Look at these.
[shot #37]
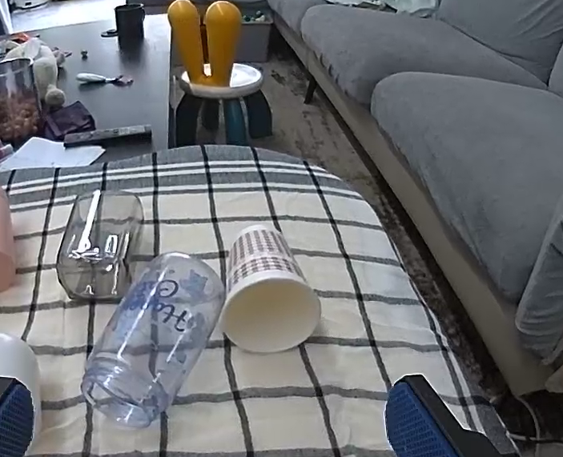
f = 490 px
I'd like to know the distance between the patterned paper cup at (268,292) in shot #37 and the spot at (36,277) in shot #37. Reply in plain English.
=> Roughly 0.235 m.
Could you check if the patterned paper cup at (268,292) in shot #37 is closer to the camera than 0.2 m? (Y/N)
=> N
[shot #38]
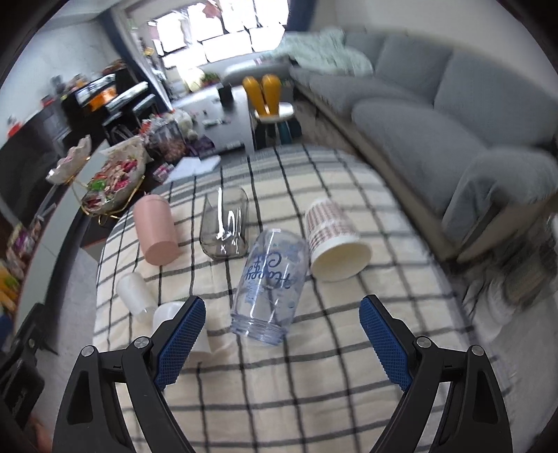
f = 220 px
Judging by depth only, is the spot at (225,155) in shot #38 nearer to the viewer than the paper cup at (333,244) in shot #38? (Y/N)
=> N
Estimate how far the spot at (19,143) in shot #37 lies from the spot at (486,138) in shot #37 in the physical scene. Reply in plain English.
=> About 0.876 m apart.
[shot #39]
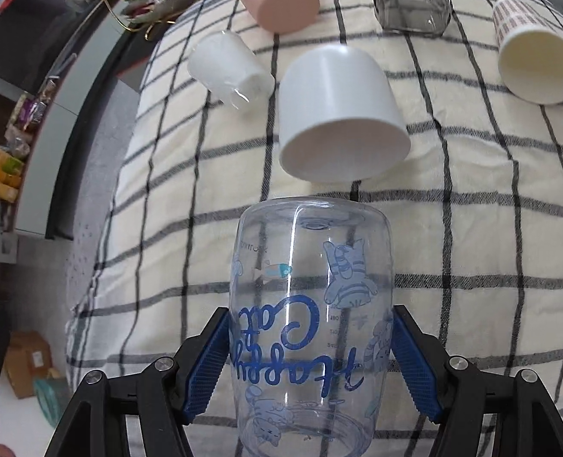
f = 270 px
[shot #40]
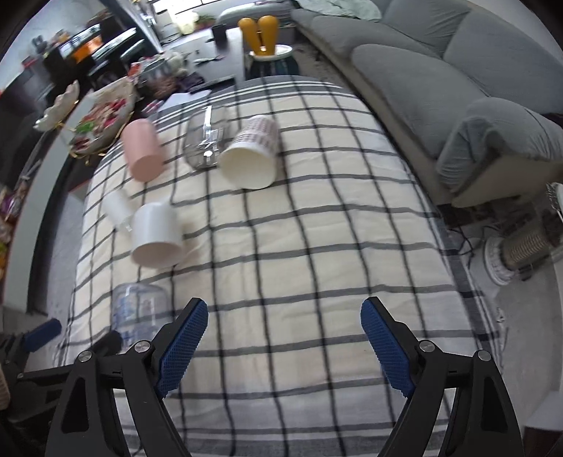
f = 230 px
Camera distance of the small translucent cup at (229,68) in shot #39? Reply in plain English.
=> It's about 0.162 m away.
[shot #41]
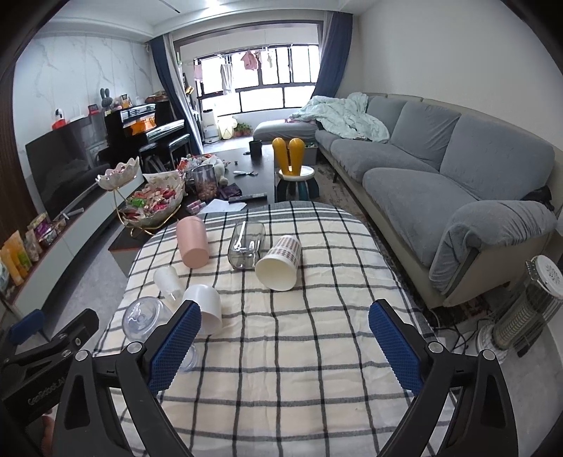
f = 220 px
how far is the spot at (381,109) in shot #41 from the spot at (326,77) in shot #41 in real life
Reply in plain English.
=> 1.312 m or so.
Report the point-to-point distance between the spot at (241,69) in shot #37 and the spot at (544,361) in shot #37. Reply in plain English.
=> 1.246 m
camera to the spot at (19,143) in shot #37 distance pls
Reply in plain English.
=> The spot at (19,143) in shot #37 sits about 0.800 m away.
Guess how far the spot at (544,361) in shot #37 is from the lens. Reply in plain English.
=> That's 0.639 m.
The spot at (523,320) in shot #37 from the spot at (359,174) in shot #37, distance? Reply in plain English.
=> 0.954 m
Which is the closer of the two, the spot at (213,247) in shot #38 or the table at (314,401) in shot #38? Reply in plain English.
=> The table at (314,401) in shot #38 is closest.
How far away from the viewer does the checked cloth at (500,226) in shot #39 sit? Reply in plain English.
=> The camera is 0.121 m from the checked cloth at (500,226) in shot #39.
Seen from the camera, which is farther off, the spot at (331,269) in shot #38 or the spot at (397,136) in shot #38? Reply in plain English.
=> It would be the spot at (397,136) in shot #38.
